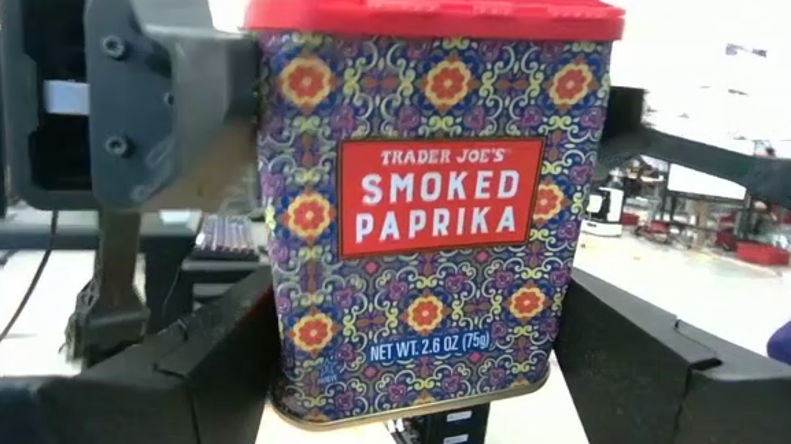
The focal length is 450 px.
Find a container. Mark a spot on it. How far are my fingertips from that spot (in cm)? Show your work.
Where the fingertips would meet: at (411, 283), depth ≈ 11.0 cm
Container: at (435, 92), depth ≈ 6.9 cm
Ahead = object depth - fingertip depth = 6.9 - 11.0 = -4.1 cm
Right of the fingertips ≈ 0.0 cm
Down from the fingertips ≈ -3.7 cm
Straight-line distance = √(ahead² + right² + down²) = √((-4.1)² + 0.0² + (-3.7)²) = 5.5 cm
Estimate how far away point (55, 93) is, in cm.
11.7
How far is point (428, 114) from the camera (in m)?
0.070
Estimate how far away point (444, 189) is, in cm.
7.5
